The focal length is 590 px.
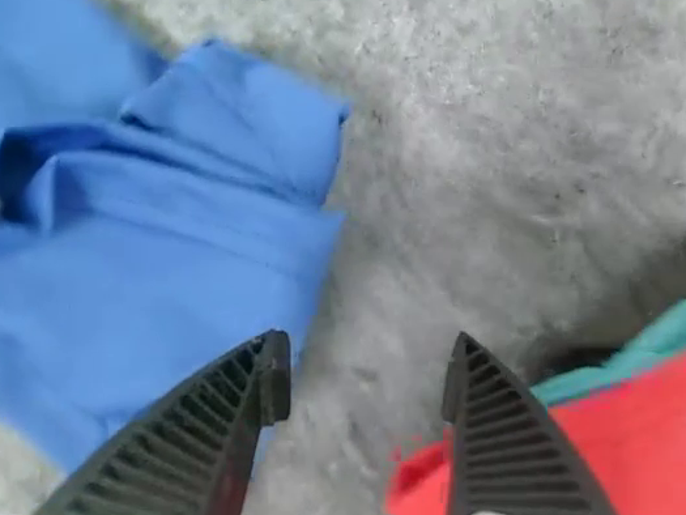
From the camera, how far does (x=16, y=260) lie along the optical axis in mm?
178

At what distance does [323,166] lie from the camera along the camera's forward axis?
0.175 meters

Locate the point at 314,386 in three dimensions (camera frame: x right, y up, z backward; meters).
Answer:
(-0.010, -0.044, -0.203)

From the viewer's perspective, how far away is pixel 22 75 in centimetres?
17.5

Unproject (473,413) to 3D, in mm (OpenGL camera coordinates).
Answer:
(23, -27, -106)

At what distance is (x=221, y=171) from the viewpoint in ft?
0.581

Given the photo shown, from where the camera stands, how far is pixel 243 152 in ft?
0.581

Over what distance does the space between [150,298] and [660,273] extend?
0.569 ft

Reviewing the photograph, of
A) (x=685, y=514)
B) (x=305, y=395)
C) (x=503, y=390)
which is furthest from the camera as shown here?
(x=305, y=395)

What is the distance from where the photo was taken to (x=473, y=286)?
0.674 feet

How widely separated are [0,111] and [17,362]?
0.078 meters

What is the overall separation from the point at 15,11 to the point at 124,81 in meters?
0.038

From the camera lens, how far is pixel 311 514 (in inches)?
8.19

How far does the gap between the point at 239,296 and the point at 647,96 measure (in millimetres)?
152

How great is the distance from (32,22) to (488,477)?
0.176 metres

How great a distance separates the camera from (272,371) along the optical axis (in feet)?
0.393

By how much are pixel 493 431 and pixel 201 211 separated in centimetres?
11.4

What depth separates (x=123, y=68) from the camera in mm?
178

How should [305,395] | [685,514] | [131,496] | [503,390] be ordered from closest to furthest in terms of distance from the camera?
[131,496] < [503,390] < [685,514] < [305,395]

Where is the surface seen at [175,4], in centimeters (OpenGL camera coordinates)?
(-5.2, 7.9, -18.2)

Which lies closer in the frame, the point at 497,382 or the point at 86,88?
the point at 497,382

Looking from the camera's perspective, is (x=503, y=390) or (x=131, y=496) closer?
(x=131, y=496)

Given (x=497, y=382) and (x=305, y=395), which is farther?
(x=305, y=395)
